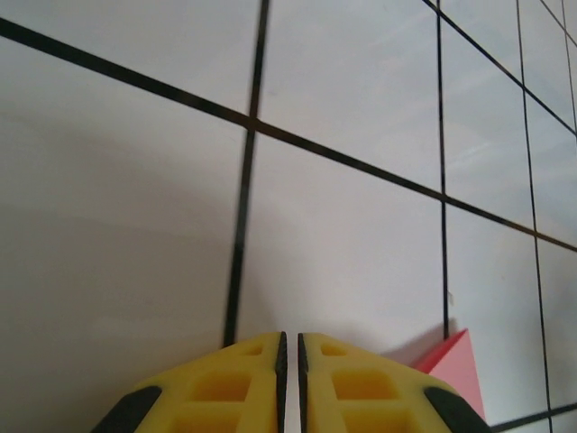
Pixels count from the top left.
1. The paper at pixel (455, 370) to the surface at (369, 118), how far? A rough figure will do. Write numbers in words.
eleven centimetres
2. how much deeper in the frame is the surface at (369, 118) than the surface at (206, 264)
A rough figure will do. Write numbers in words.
five centimetres
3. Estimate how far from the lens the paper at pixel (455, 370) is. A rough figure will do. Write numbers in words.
fourteen centimetres
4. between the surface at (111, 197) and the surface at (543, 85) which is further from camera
the surface at (543, 85)
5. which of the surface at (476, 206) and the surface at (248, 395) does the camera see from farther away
the surface at (476, 206)
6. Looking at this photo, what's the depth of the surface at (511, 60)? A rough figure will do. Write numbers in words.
twenty-three centimetres
